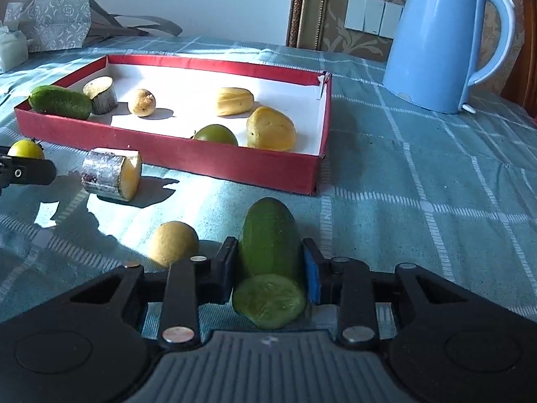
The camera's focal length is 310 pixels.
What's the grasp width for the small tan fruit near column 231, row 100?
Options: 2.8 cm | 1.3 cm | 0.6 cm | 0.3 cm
2.8 cm
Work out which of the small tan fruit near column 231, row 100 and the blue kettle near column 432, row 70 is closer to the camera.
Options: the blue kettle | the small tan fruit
the small tan fruit
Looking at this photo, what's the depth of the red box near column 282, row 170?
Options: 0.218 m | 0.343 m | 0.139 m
0.218 m
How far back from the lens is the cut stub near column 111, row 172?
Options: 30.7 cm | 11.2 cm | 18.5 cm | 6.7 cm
18.5 cm
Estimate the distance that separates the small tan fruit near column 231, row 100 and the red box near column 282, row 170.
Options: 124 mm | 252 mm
124 mm
